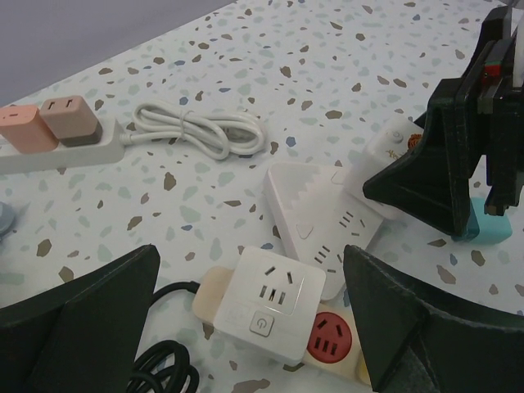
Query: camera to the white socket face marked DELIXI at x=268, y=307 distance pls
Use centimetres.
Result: Somewhere near 20 centimetres.
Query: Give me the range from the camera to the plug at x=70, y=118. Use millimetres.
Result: It's 317 millimetres away.
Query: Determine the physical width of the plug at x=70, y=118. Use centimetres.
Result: I'd say 5 centimetres.
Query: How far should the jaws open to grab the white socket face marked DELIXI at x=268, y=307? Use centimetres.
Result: Just about 6 centimetres.
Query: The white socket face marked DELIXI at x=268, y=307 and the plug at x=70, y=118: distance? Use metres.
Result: Best guess: 0.27 metres.
